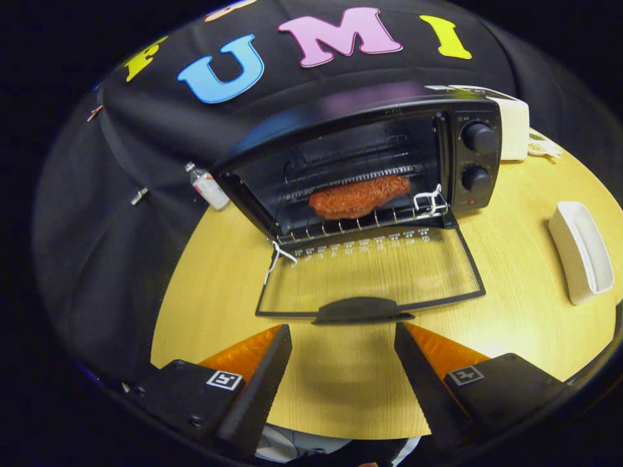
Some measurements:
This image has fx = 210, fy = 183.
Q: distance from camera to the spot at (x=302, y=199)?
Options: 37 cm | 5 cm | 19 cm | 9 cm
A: 37 cm
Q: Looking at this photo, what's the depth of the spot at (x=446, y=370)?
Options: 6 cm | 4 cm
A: 6 cm
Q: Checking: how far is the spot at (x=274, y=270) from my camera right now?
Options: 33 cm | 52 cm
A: 33 cm
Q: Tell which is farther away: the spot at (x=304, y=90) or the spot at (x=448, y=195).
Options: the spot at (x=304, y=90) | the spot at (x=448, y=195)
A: the spot at (x=304, y=90)
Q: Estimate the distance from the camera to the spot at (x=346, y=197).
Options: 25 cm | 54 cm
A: 25 cm
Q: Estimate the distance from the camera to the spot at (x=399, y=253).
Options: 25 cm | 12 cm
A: 25 cm
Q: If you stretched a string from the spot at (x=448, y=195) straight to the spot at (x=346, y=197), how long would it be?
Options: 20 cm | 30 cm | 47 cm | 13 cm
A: 13 cm
